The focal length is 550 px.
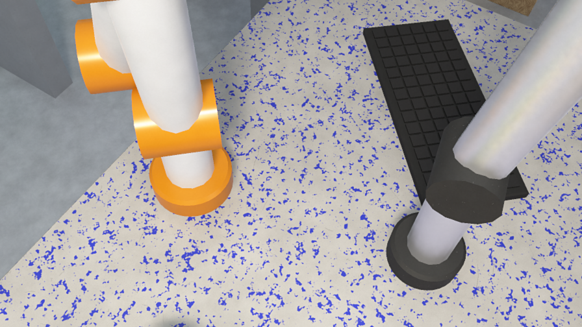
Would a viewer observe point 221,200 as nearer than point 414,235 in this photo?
No

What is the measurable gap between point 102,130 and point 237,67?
105.3cm

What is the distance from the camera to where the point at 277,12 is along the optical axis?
840 millimetres

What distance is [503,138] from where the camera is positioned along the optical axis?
394mm

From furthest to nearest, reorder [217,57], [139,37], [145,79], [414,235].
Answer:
[217,57]
[414,235]
[145,79]
[139,37]

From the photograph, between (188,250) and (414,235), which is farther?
(188,250)

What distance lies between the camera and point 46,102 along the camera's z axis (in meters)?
1.754

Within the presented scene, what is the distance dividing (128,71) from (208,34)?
1.460 m

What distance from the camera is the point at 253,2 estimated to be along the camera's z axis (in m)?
1.566

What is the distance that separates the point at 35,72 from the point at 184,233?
1.286 metres

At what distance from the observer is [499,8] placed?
2.044 metres

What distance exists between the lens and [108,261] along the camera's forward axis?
61.9 cm

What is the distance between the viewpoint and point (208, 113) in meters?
0.535

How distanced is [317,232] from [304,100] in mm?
196

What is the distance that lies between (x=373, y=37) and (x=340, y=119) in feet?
0.485

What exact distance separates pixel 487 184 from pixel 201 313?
327 millimetres

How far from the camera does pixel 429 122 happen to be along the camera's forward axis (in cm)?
71.4

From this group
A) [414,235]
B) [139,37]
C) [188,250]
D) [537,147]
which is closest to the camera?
[139,37]

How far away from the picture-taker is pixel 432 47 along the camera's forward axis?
30.95 inches

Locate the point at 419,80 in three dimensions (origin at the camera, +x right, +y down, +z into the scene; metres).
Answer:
(0.174, -0.112, 0.752)

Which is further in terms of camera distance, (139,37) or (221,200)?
(221,200)

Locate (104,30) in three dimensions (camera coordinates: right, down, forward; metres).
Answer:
(-0.147, -0.105, 0.438)

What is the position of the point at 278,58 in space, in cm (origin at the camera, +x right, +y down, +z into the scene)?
(-1.8, -15.0, 79.0)
